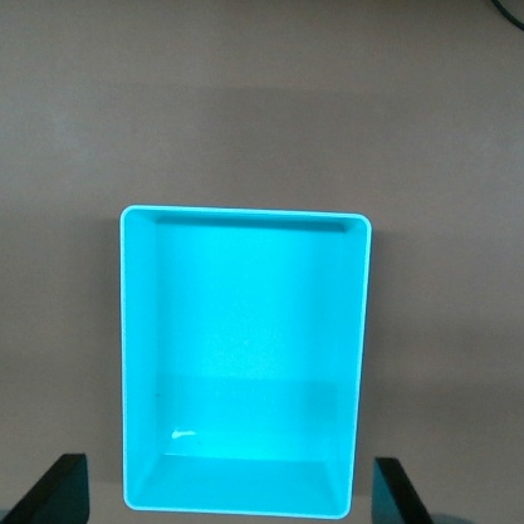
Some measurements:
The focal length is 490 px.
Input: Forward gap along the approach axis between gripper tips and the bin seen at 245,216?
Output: roughly 35.6 centimetres
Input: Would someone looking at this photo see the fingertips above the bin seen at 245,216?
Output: no
